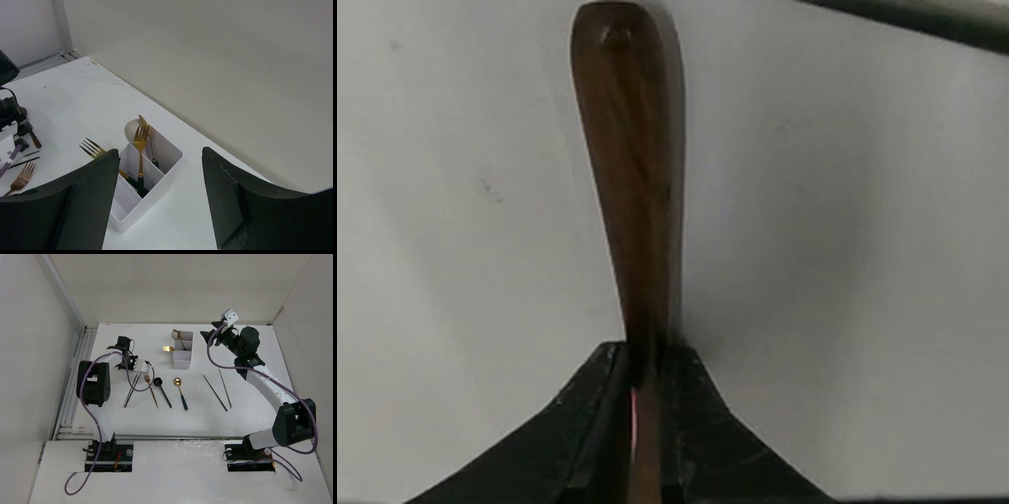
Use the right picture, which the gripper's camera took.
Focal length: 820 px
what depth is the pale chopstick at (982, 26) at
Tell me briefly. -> 3.4 in or so.
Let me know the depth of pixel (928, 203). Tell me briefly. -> About 4.2 in from the camera.
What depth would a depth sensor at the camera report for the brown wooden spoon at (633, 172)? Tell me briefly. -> The camera is 4.4 in from the brown wooden spoon at (633, 172).
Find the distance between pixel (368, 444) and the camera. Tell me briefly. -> Maybe 9.8 in.
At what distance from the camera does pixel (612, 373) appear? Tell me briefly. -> The camera is 4.9 in from pixel (612, 373).
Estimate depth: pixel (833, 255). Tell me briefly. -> The camera is 4.7 in from pixel (833, 255).
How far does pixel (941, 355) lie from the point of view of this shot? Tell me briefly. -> It's about 4.9 in away.
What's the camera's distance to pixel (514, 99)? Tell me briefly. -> Pixel (514, 99) sits about 4.8 in away.
